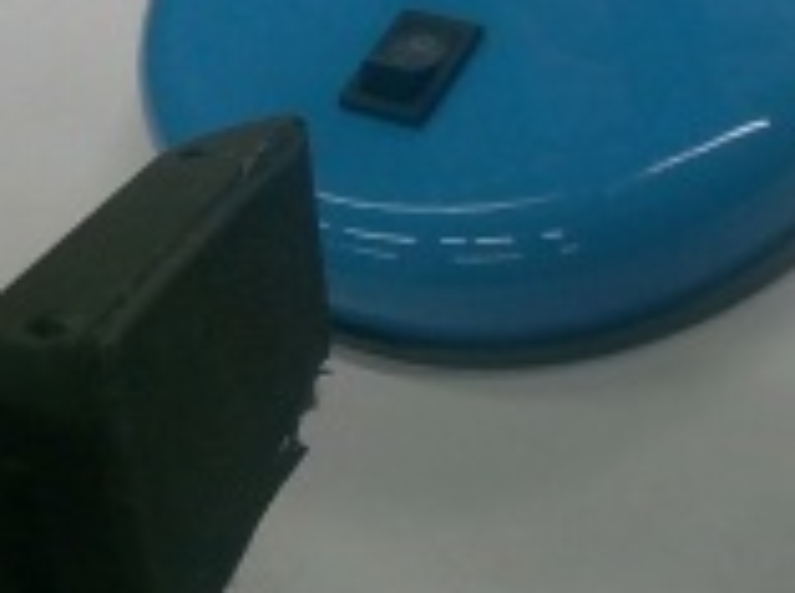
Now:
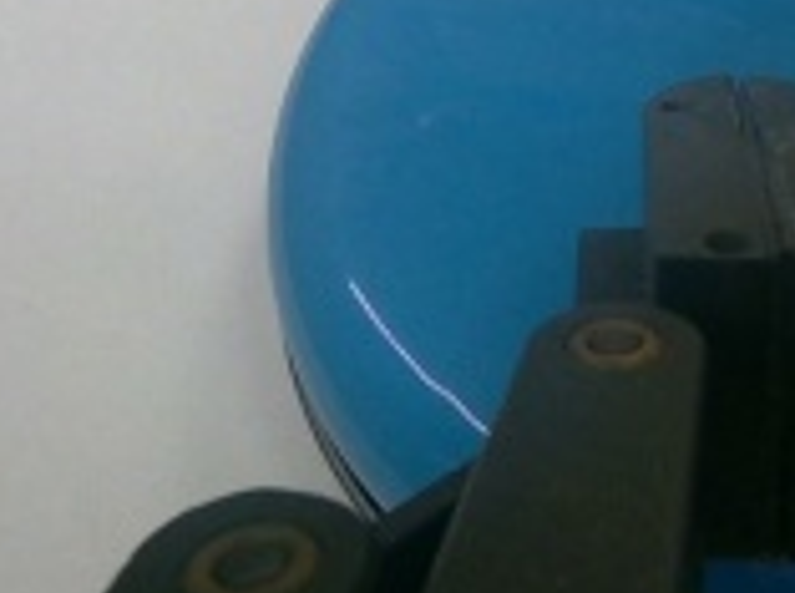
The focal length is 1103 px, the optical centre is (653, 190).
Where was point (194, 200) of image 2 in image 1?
[106, 73]
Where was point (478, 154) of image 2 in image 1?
[273, 7]
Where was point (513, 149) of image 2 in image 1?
[297, 1]
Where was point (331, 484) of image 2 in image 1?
hidden
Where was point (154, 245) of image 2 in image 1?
[77, 104]
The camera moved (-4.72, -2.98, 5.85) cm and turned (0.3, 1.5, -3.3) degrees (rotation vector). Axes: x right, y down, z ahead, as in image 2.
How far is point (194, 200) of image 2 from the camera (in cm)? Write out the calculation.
Same point in image 1: (106, 73)
Lens distortion: small
With the camera's turn undone = (106, 73) rotated by (-0.3, -1.5, 3.3) degrees = (78, 45)
Disparity in y = 45 - 200 = -155 px
Pixels from centre = 45 - 190 = -145 px
Depth = (focal length × move down - pixels from centre × move ahead) / disparity = (1103 × (-2.98) - (-145) × 5.85) / (-155) = (-3286.94 - (-848.25)) / (-155) = -2438.69 / (-155) = 15.7 cm
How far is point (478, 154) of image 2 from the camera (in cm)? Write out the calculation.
Same point in image 1: (273, 7)
Lens distortion: small
With the camera's turn undone = (273, 7) rotated by (-0.3, -1.5, 3.3) degrees = (252, -11)
Disparity in x = 252 - 478 = -226 px
Pixels from centre = 252 - 653 = -401 px
Depth = (focal length × move right - pixels from centre × move ahead) / disparity = (1103 × (-4.72) - (-401) × 5.85) / (-226) = (-5206.16 - (-2345.85)) / (-226) = -2860.31 / (-226) = 12.7 cm
